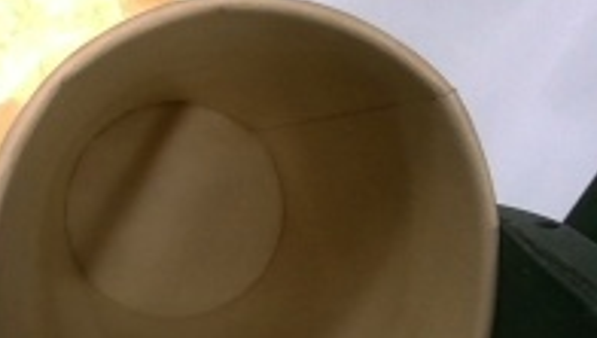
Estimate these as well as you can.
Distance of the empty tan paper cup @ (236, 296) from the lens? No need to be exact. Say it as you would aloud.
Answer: One hundred sixty millimetres.
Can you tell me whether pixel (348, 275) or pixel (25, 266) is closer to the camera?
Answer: Pixel (25, 266).
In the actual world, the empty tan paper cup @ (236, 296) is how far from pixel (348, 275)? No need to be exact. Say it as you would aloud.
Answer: Fifty-three millimetres.
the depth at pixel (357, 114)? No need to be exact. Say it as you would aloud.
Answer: Ninety-nine millimetres.
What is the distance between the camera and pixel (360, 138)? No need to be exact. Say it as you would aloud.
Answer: One hundred three millimetres.
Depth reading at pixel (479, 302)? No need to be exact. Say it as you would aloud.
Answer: Eighty-four millimetres.
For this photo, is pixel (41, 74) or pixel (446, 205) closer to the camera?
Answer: Pixel (446, 205).
